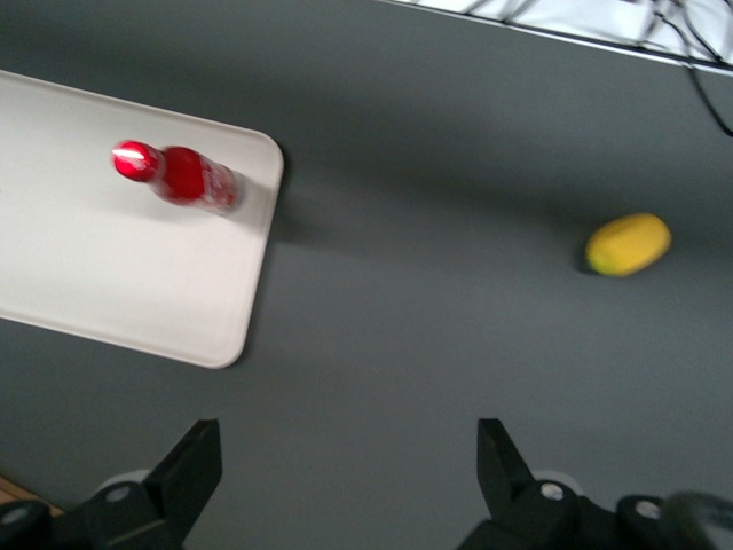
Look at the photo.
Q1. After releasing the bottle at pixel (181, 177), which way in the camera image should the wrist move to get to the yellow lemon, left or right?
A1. right

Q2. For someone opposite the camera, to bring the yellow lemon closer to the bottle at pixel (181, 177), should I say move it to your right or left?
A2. right

